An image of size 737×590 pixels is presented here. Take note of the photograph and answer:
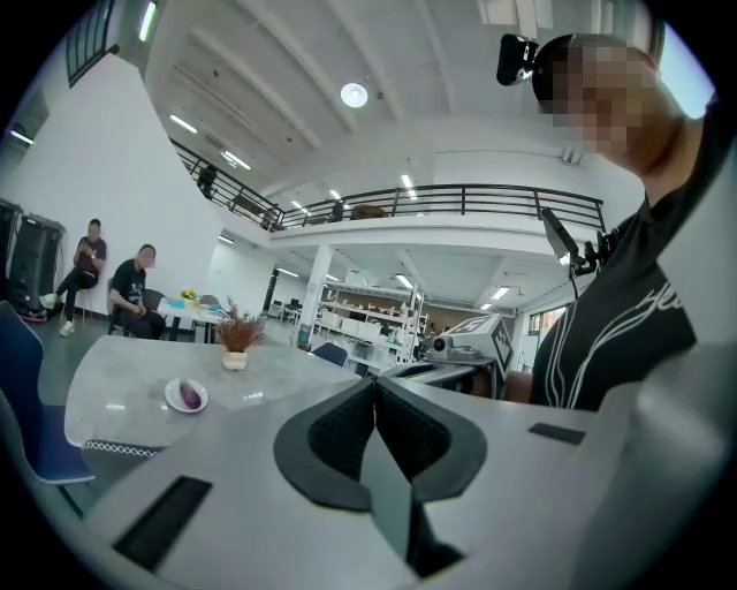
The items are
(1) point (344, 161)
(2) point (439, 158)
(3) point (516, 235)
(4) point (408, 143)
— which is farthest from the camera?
(1) point (344, 161)

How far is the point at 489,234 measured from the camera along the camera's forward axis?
248.9 centimetres

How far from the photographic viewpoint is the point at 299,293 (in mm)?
6823

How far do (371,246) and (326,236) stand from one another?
112.9 centimetres

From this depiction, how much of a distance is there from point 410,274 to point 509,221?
9.545 feet

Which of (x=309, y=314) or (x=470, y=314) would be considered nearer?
(x=309, y=314)

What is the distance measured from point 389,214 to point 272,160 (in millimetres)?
6010

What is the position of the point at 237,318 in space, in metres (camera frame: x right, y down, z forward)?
(-0.571, 0.105, 0.638)

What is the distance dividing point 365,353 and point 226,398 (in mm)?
2878

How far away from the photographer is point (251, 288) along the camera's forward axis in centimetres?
559.8

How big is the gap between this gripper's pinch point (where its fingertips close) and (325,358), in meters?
1.254

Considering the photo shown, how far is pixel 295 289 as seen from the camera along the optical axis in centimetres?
682.8

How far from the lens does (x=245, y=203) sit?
14.005ft

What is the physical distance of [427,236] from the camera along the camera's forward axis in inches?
116.37

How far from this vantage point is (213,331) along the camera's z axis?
1349mm

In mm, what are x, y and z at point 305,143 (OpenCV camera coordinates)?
(-2321, -5353, 4835)

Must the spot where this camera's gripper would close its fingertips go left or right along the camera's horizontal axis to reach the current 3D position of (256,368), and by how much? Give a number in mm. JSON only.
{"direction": "left", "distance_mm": 563}

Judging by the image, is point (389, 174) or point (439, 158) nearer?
point (439, 158)

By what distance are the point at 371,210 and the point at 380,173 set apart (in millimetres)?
2700

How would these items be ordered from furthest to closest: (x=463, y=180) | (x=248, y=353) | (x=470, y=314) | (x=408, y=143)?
(x=470, y=314)
(x=408, y=143)
(x=463, y=180)
(x=248, y=353)

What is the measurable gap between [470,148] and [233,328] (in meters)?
5.419

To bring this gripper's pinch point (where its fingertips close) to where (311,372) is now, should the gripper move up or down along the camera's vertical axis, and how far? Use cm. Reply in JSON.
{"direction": "down", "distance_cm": 37.5}

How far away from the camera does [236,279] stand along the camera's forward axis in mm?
5059

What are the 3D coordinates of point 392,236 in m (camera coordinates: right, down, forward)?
(0.400, -1.101, 3.239)

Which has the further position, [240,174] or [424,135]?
[240,174]

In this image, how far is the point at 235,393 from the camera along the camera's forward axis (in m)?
0.468

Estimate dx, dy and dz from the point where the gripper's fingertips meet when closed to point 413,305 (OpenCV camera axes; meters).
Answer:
(0.659, 0.131, 2.563)
